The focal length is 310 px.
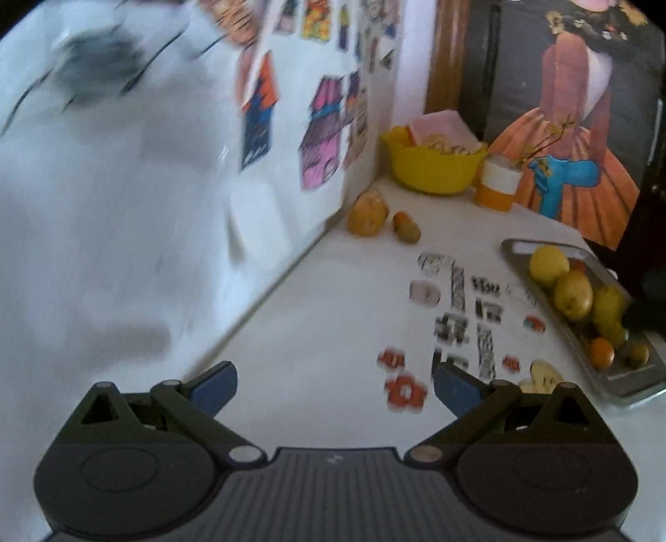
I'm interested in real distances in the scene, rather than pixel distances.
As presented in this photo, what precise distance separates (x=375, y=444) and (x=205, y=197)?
18.0cm

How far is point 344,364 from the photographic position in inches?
8.76

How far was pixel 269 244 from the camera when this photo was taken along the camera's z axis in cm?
23.3

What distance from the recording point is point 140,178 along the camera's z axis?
11.5 cm

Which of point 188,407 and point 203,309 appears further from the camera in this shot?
point 203,309

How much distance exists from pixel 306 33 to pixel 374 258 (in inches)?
9.68

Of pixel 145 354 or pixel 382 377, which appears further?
pixel 382 377

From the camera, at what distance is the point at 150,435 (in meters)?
0.06

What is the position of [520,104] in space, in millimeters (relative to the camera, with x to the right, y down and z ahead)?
(534, -532, 654)

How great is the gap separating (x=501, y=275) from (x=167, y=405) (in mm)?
379

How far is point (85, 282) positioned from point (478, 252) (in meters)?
0.42

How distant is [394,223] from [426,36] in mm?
498

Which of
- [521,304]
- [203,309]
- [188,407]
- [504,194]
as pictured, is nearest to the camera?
[188,407]

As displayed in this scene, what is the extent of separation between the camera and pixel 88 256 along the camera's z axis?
99mm

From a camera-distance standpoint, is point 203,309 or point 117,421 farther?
point 203,309

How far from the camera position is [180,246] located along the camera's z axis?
157mm

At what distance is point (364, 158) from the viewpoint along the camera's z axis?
0.46m

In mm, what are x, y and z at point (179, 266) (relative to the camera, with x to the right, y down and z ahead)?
(-89, -13, 160)

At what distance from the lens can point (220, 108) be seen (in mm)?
146

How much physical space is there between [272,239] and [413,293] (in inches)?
5.89

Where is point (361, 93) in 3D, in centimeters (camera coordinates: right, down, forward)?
(3.5, -25.8, 34.9)

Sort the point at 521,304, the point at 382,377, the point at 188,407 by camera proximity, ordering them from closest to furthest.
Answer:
the point at 188,407, the point at 382,377, the point at 521,304

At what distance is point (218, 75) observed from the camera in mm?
132
